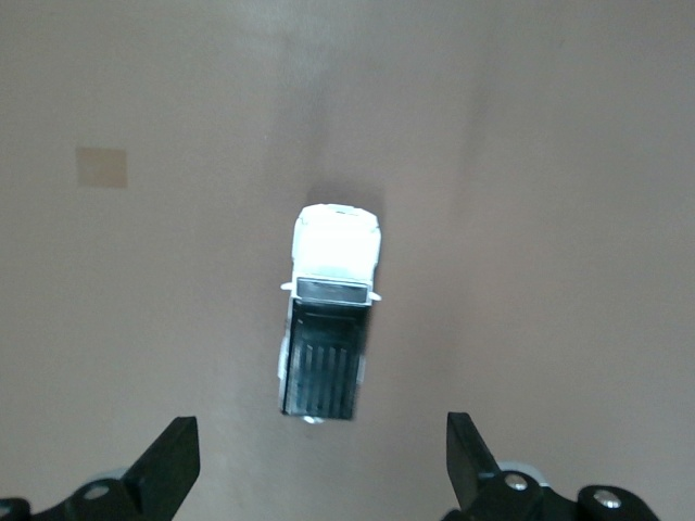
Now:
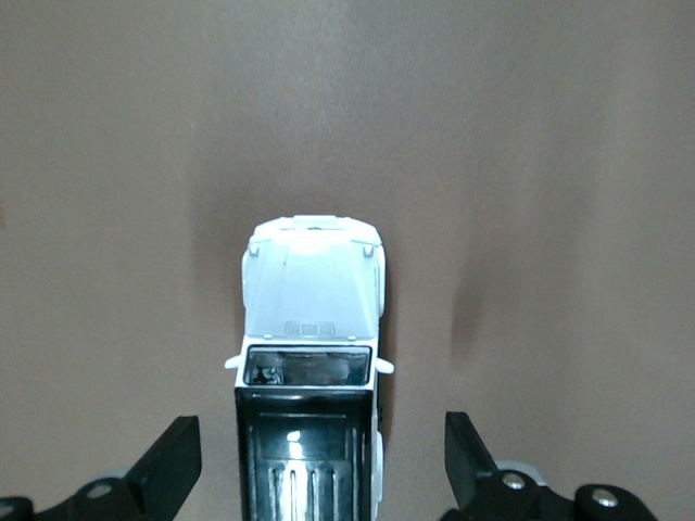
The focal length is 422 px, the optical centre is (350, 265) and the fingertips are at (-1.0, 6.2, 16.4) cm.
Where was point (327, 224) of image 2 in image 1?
[347, 210]
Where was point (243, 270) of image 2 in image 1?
[295, 233]
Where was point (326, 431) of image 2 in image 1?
[341, 323]
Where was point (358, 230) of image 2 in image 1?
[366, 216]
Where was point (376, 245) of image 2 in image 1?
[376, 227]
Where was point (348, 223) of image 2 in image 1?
[360, 211]
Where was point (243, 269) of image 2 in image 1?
[295, 232]
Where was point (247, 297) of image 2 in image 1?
[295, 251]
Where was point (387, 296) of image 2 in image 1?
[379, 257]
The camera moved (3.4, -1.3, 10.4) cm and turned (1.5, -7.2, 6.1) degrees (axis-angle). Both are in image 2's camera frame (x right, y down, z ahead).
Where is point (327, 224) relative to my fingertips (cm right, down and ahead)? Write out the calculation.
Match in image 1: (347, 210)
Lens distortion: small
Without the rotation = (347, 210) rotated by (-1.5, 7.2, -6.1) degrees = (395, 219)
Shift in x = 395 - 327 = 68 px
Pixels from centre = 395 - 350 = 45 px
Depth = (focal length * move right - pixels from centre * move ahead) / shift = (422 * 3.4 - 45 * 10.4) / 68 = (1434.8 - 468) / 68 = 966.8 / 68 = 14.2 cm
Right of the camera = (x - centre x) * depth / focal length = (327 - 350) * 14.2 / 422 = -0.8 cm
Down from the camera = (y - centre y) * depth / focal length = (224 - 265) * 14.2 / 422 = -1.4 cm
Offset = (right, down, depth) - fingertips = (-0.8, -1.4, 14.2) - (-1.0, 6.2, 16.4) = (0.2, -7.6, -2.2) cm
Between the fingers? no
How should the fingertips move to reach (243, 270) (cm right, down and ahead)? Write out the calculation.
Match in image 1: (295, 233)
Lens distortion: small
Without the rotation = (295, 233) rotated by (-1.5, 7.2, -6.1) degrees = (346, 247)
Shift in x = 346 - 243 = 103 px
Pixels from centre = 346 - 350 = -4 px
Depth = (focal length * move right - pixels from centre * move ahead) / shift = (422 * 3.4 - (-4) * 10.4) / 103 = (1434.8 - (-41.6)) / 103 = 1476.4 / 103 = 14.3 cm
Right of the camera = (x - centre x) * depth / focal length = (243 - 350) * 14.3 / 422 = -3.6 cm
Down from the camera = (y - centre y) * depth / focal length = (270 - 265) * 14.3 / 422 = 0.2 cm
Offset = (right, down, depth) - fingertips = (-3.6, 0.2, 14.3) - (-1.0, 6.2, 16.4) = (-2.6, -6.0, -2.1) cm
Between the fingers? no
